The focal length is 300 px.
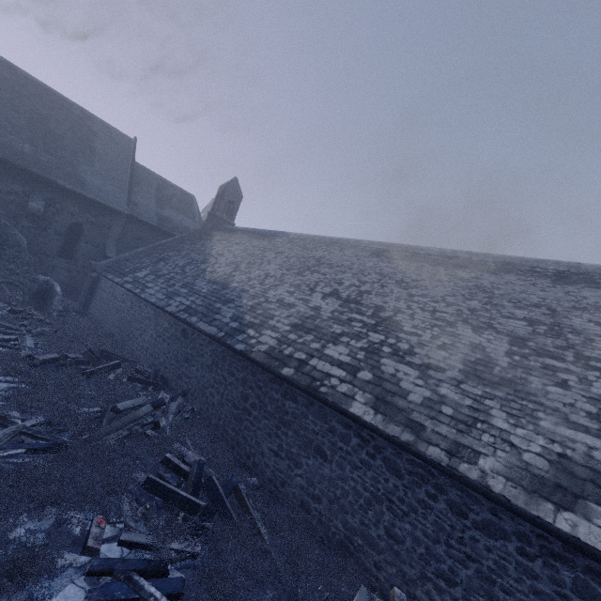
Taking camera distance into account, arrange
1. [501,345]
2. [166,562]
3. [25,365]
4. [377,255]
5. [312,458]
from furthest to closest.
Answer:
[377,255], [25,365], [501,345], [312,458], [166,562]

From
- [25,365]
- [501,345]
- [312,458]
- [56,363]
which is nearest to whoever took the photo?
[312,458]

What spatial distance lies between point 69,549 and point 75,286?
66.1 ft

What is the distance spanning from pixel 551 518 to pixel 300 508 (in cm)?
451

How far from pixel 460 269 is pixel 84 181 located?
22.8 meters

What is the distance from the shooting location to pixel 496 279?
1034 centimetres

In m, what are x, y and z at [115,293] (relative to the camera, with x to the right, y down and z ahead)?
(-10.16, -0.39, 16.55)

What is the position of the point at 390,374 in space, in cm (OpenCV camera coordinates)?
(211, 173, 706)

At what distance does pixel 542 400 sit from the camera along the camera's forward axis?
5848 millimetres

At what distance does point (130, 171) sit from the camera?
2277 centimetres

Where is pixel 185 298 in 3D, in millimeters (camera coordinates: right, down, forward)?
(-4950, -101, 12930)

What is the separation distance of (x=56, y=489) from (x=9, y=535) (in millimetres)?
791

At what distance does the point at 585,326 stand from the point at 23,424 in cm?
1334

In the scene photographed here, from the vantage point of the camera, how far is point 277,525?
5918mm

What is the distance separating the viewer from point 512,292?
9.47 meters

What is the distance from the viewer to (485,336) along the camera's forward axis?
779 centimetres

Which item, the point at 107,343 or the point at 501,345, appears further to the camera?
the point at 107,343

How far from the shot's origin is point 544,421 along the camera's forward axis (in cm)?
546

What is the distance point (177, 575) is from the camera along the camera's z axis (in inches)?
181

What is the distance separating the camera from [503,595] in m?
4.38

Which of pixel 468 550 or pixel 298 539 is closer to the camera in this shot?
pixel 468 550

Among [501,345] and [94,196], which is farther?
[94,196]

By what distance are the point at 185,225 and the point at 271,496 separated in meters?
23.7
